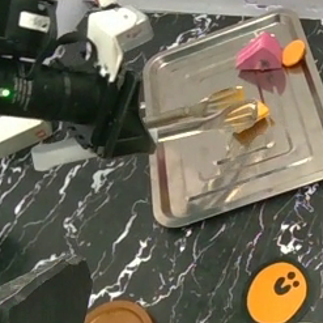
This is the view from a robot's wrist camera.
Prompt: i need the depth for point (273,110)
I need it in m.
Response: 0.780 meters

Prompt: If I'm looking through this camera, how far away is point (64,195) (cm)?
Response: 85.4 centimeters

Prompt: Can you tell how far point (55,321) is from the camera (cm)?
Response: 13.1 centimeters

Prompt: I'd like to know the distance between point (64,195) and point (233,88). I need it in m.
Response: 0.289 meters

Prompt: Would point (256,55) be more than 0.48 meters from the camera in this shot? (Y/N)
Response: Y

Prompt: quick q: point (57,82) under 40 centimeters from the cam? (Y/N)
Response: N

